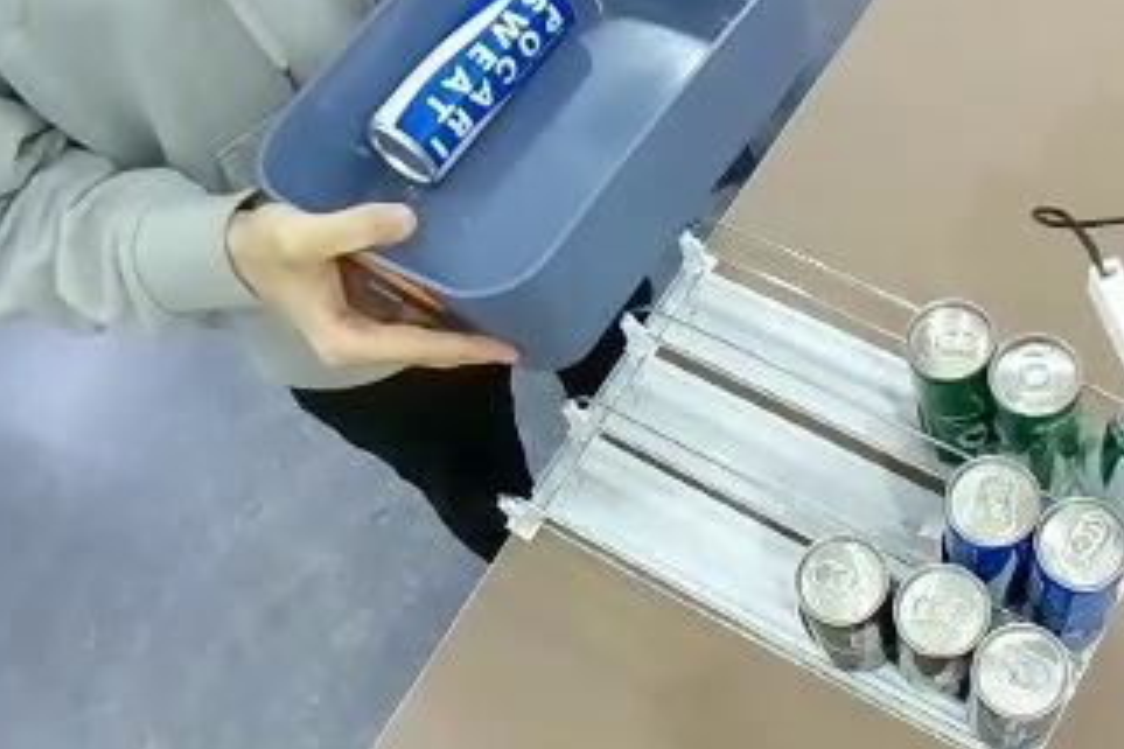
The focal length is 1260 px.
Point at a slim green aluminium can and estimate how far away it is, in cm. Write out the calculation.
Location: (1038, 372)
Edges: (997, 416), (1081, 413)
Span in the image = √((1081 - 997)² + (416 - 413)²) = 84 px
Real span ≈ 4.7 cm
Depth = focal length × real span / span in the image = 1260 × 4.7 / 84 = 70.5 cm
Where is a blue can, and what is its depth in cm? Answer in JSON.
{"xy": [516, 22], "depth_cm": 69.0}
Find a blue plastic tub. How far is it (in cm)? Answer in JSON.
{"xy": [554, 274], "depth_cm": 60.4}
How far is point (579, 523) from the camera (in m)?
0.833
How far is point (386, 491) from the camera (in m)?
1.894
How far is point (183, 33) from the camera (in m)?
0.614
